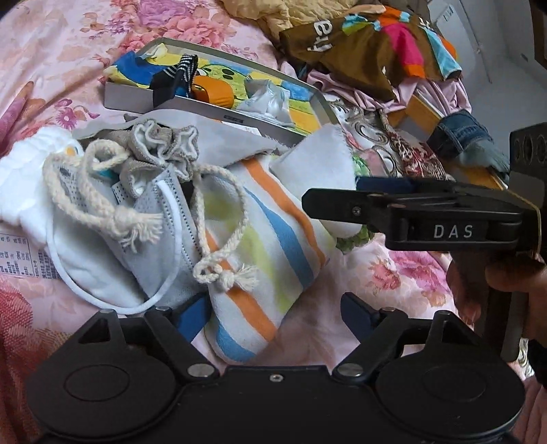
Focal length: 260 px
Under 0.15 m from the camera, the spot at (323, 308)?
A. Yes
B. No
B
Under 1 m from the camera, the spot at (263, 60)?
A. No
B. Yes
B
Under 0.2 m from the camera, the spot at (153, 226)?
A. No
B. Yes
B
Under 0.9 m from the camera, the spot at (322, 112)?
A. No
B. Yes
B
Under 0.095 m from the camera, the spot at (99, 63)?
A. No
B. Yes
A
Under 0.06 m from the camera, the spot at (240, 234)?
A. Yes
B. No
B
